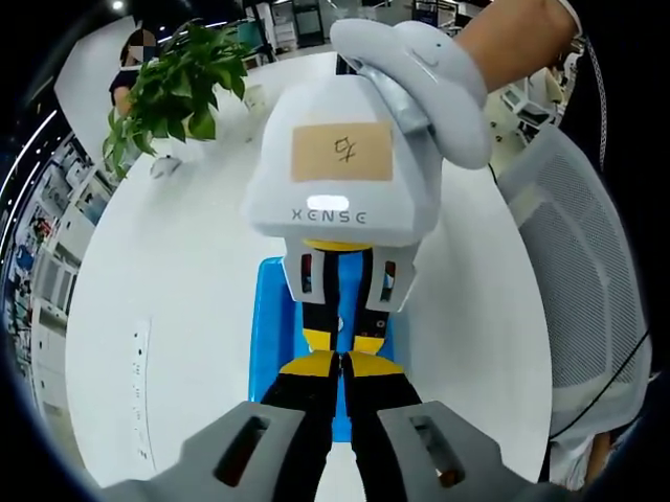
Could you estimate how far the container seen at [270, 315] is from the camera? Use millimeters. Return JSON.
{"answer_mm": 206}

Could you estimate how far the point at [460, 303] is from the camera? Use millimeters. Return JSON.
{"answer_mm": 219}

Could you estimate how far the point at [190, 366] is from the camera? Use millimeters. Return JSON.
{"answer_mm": 208}

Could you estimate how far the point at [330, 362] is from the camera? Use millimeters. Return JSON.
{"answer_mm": 99}

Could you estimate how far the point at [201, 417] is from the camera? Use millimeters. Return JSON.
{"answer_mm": 173}

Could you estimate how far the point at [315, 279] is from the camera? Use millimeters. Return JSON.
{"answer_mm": 139}

